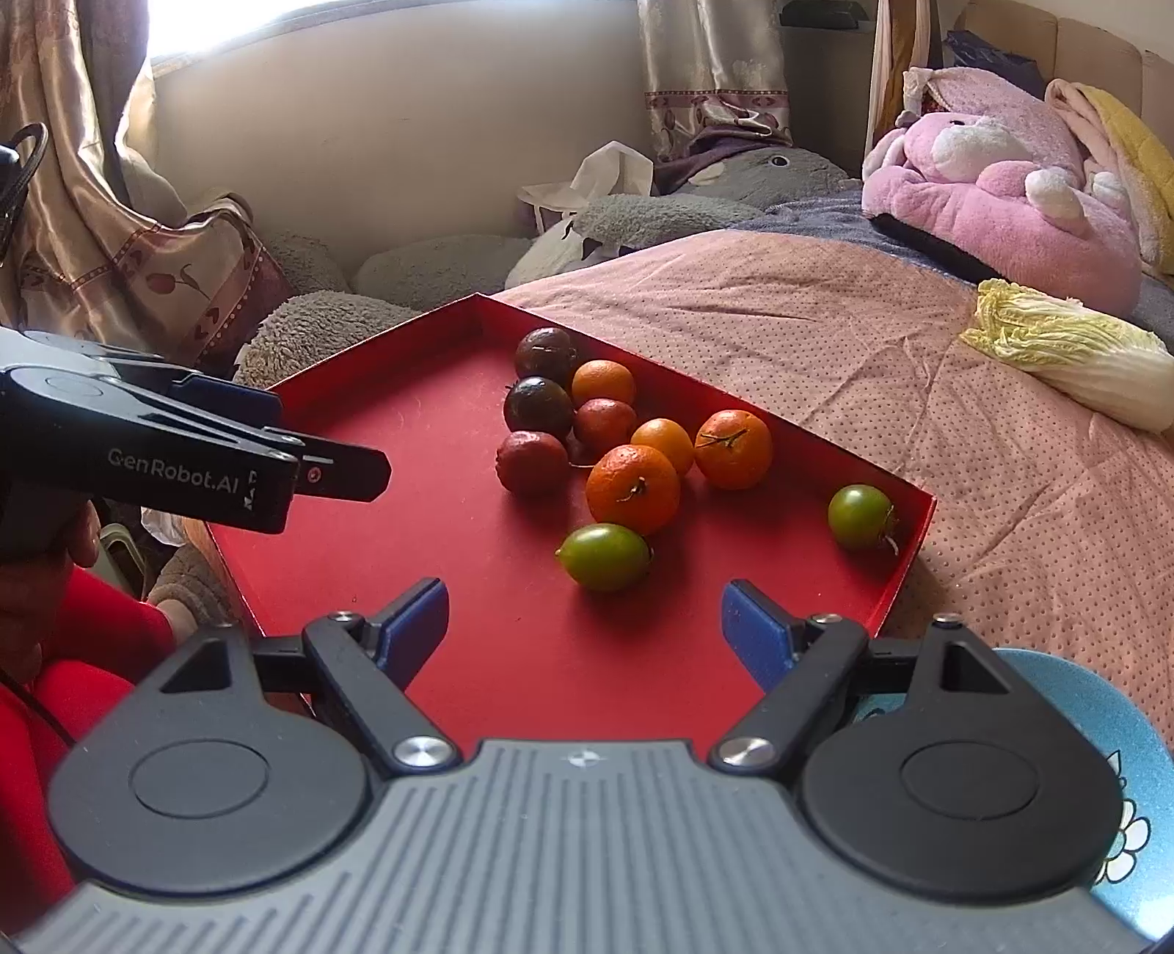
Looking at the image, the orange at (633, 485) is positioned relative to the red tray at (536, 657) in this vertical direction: up.
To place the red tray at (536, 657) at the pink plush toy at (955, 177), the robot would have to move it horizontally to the right in the image.
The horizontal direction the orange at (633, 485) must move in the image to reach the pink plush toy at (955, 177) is right.
